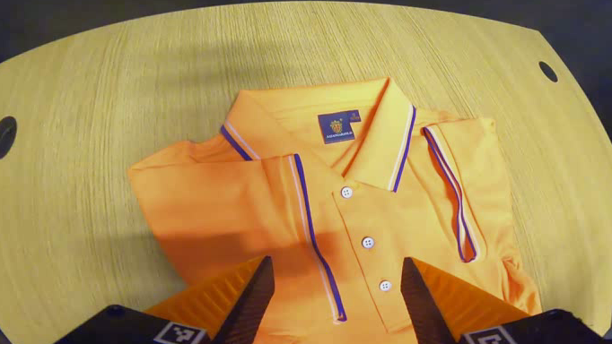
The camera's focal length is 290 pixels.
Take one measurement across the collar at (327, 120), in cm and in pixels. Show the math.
Real span ≈ 16.6 cm
Edges: (236, 100), (410, 139)
Span in pixels = sqrt((410 - 236)^2 + (139 - 100)^2) = 178 px
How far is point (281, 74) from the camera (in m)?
0.274
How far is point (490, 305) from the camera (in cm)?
8.8
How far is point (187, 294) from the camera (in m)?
0.095
